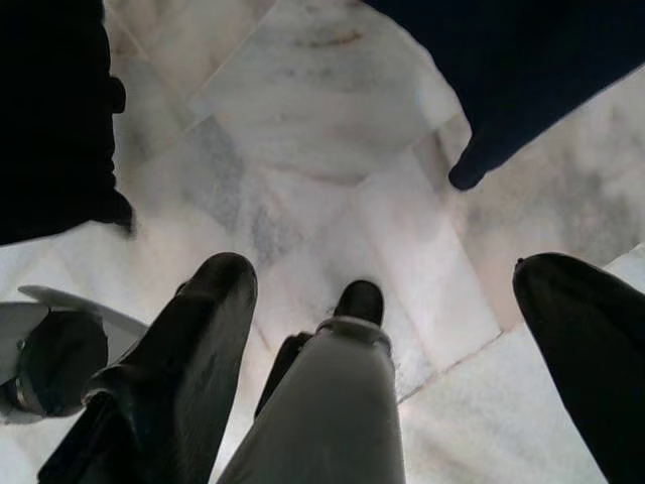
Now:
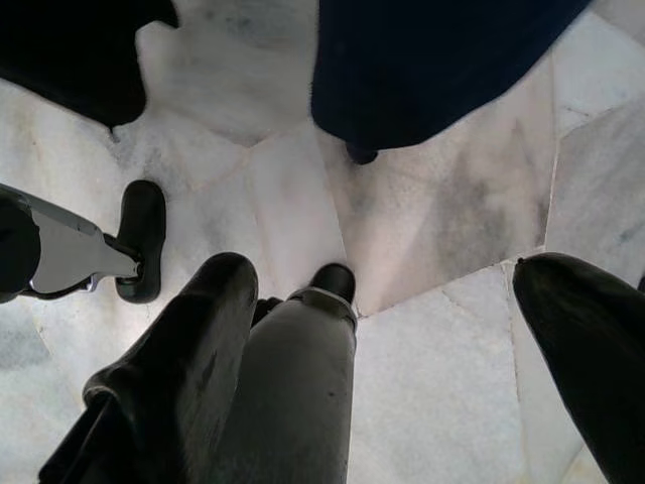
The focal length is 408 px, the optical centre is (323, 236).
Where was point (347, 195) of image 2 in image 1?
[461, 213]
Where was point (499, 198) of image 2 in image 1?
[615, 184]
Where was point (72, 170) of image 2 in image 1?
[182, 244]
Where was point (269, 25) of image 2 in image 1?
[351, 70]
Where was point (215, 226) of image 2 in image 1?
[334, 270]
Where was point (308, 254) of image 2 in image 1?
[435, 279]
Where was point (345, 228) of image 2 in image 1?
[466, 246]
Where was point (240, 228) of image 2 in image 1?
[360, 267]
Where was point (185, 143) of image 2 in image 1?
[290, 195]
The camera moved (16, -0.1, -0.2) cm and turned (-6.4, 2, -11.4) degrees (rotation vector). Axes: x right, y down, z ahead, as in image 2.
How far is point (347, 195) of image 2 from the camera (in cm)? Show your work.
Match in image 1: (461, 213)
Lens distortion: small
With the camera's turn undone = (461, 213) rotated by (6.4, -2, 11.4) degrees = (453, 194)
Parallax in x = 453 - 347 = 106 px
Pixels from centre = 453 - 323 = 130 px
Depth = (focal length · move right - pixels from centre · move ahead) / parallax = (408 · 16 - 130 · (-0.2)) / 106 = (6528 - (-26)) / 106 = 6554 / 106 = 61.8 cm
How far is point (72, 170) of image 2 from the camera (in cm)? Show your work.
Match in image 1: (182, 244)
Lens distortion: small
With the camera's turn undone = (182, 244) rotated by (6.4, -2, 11.4) degrees = (171, 168)
Parallax in x = 171 - 72 = 99 px
Pixels from centre = 171 - 323 = -152 px
Depth = (focal length · move right - pixels from centre · move ahead) / parallax = (408 · 16 - (-152) · (-0.2)) / 99 = (6528 - 30.4) / 99 = 6497.6 / 99 = 65.6 cm
